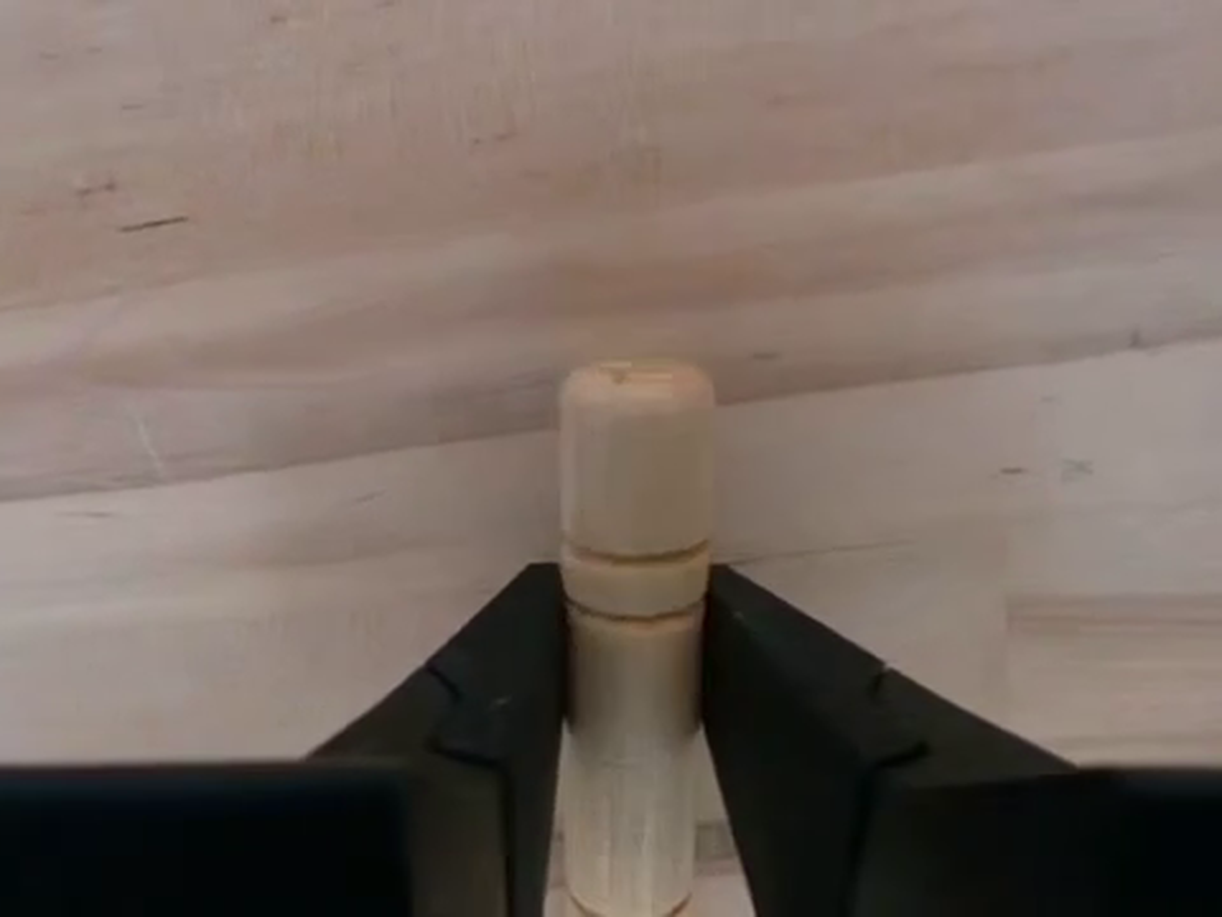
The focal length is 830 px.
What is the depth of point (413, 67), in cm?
9.1
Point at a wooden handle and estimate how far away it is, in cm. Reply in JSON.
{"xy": [637, 406], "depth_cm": 8.3}
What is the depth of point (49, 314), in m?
0.099
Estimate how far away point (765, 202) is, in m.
0.093
